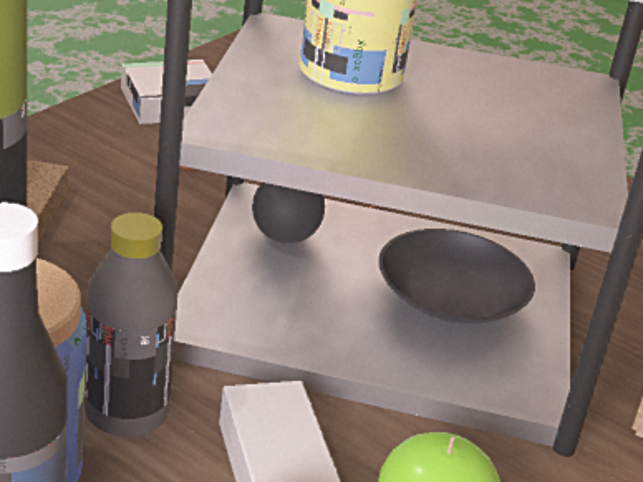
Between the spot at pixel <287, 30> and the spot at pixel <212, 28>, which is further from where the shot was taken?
spot at pixel <212, 28>

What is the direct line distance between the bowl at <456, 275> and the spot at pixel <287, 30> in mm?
226

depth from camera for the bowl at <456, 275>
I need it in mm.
920

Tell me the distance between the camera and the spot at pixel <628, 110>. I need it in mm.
2795

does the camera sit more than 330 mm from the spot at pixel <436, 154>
Yes

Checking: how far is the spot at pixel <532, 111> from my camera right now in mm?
829

